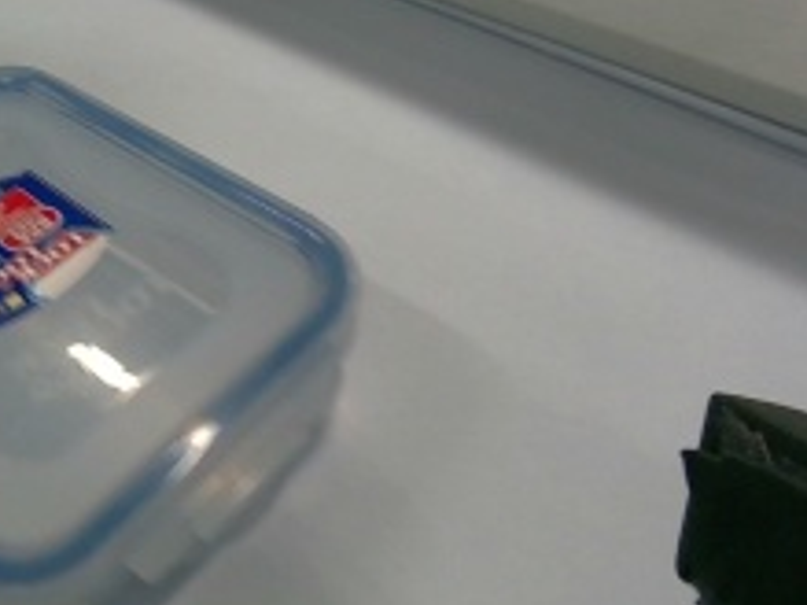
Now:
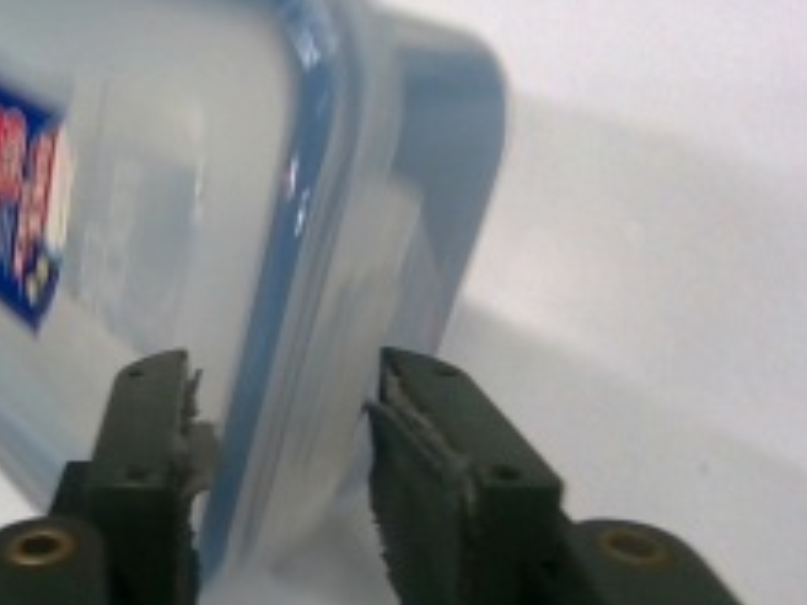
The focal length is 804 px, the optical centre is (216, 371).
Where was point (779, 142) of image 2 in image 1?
[481, 332]
